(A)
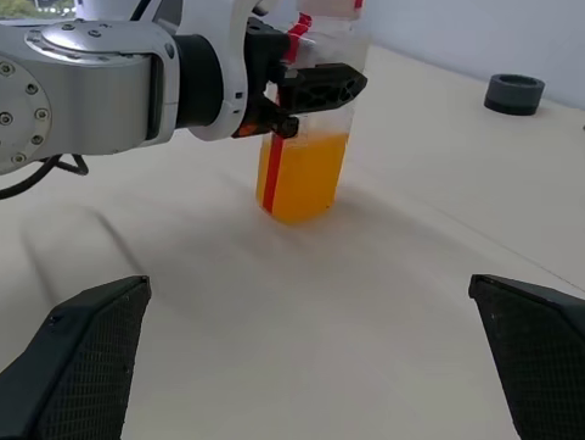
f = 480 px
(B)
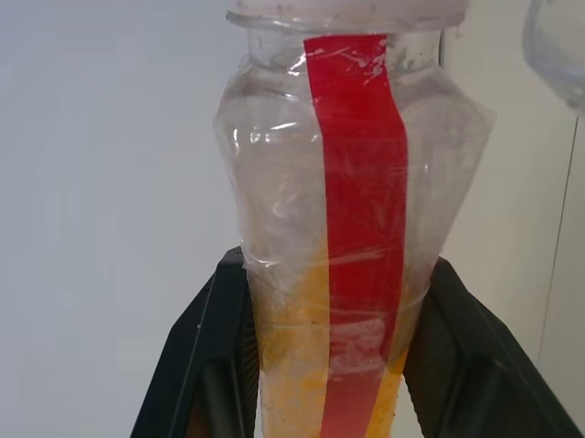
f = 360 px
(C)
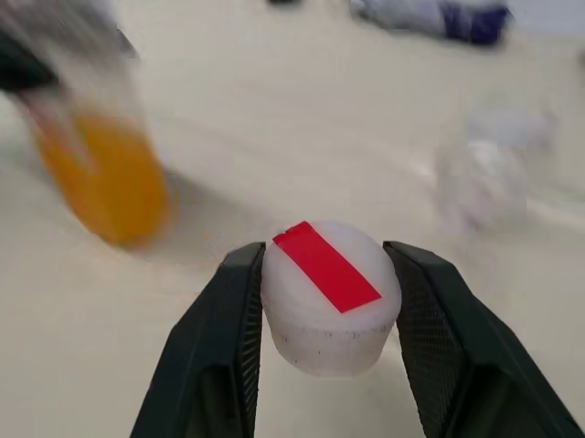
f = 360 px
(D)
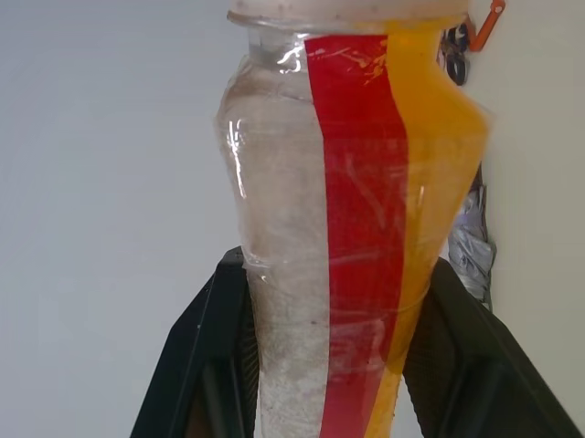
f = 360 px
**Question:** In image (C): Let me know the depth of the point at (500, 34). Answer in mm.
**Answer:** The z-distance from the camera to the point at (500, 34) is 473 mm.

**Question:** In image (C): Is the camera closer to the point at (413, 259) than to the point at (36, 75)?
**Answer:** yep

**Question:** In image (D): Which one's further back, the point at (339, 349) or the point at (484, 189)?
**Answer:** Of the pair the point at (339, 349) and the point at (484, 189), the one farther out is the point at (484, 189).

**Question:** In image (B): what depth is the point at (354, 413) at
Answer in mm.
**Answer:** The distance between the camera and the point at (354, 413) comes out to 76 mm.

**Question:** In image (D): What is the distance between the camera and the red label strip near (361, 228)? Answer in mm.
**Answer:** Seen from the camera, the red label strip near (361, 228) lies at a depth of 59 mm.

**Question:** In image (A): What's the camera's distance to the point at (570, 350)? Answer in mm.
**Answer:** The point at (570, 350) has a depth from the camera of 73 mm.

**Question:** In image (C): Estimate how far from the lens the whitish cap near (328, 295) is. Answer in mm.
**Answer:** Measured from the camera, the whitish cap near (328, 295) is 78 mm away.

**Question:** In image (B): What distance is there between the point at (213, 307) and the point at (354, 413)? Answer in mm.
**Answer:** The point at (213, 307) and the point at (354, 413) are 39 mm apart.

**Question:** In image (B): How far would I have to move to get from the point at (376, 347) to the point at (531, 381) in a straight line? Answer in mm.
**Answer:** Taking depth into account, the point at (376, 347) and the point at (531, 381) are 26 mm apart.

